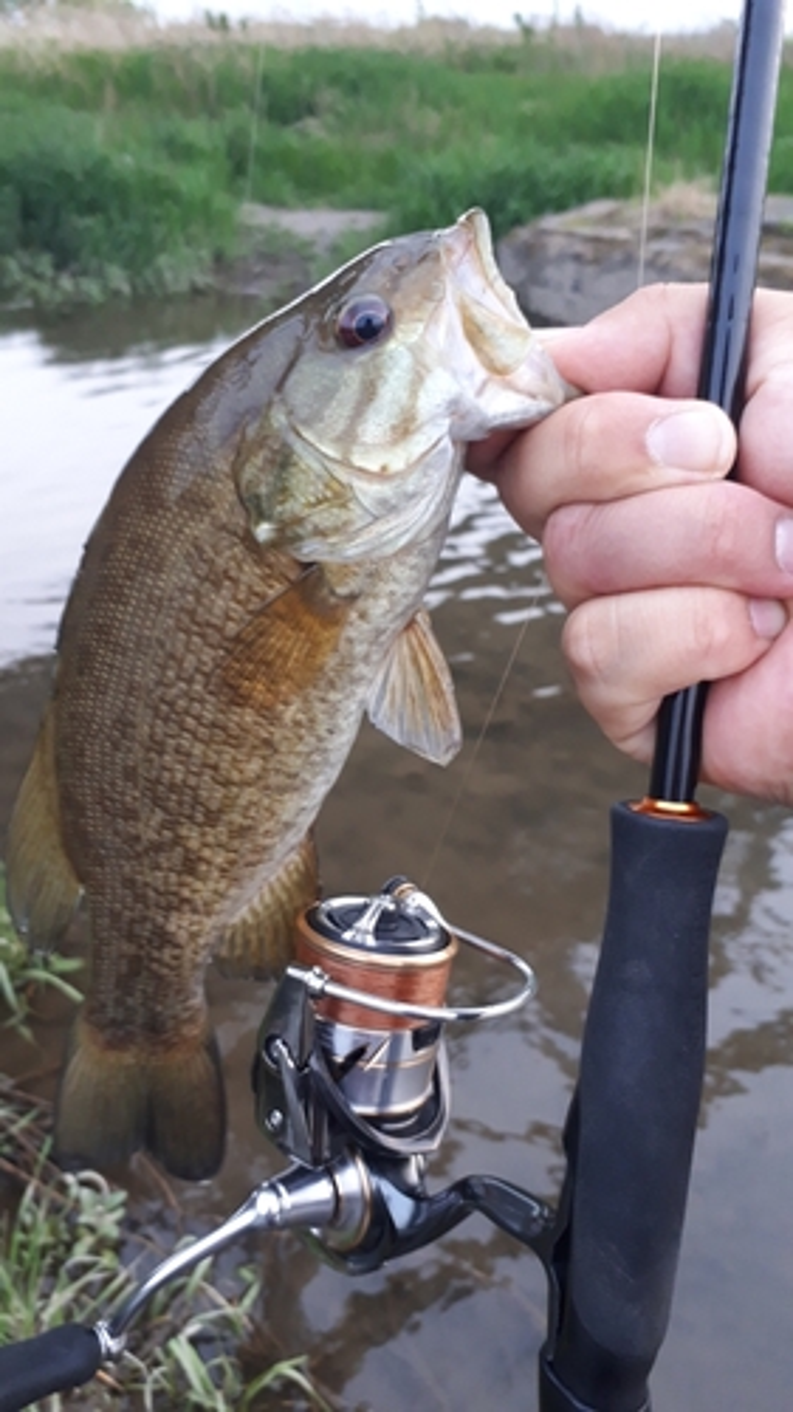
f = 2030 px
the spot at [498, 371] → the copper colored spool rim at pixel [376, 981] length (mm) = 186
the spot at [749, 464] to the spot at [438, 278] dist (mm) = 112
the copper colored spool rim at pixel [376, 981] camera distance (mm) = 618
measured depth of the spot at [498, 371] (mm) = 585
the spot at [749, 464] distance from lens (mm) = 560
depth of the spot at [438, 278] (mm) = 603
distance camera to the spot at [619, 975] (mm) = 573
